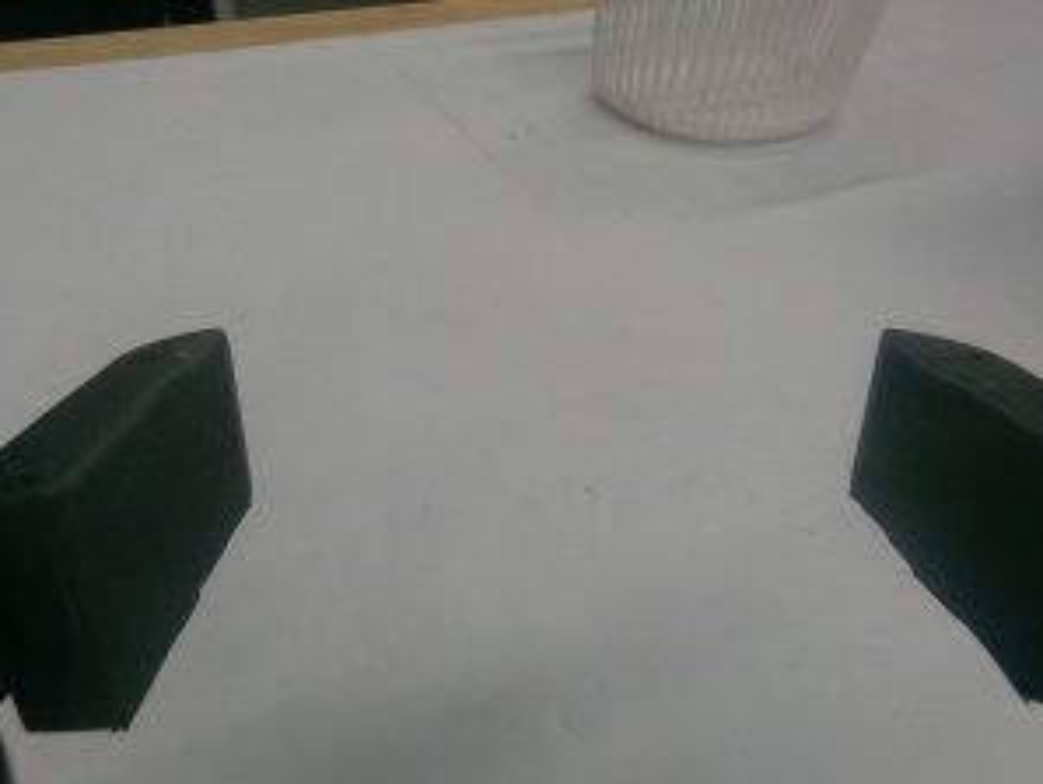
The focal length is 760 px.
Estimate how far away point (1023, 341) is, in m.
0.260
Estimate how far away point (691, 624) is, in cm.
17.4
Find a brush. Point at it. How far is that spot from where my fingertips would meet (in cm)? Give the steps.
Where the fingertips would meet: pixel (548, 387), depth ≈ 10.8 cm
Brush: pixel (736, 68), depth ≈ 31.7 cm
Forward = object depth - fingertip depth = 31.7 - 10.8 = 20.9 cm
Right of the fingertips ≈ 8.8 cm
Down from the fingertips ≈ -14.3 cm
Straight-line distance = √(forward² + right² + down²) = √(20.9² + 8.8² + (-14.3)²) = 26.8 cm
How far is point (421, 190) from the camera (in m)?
0.299
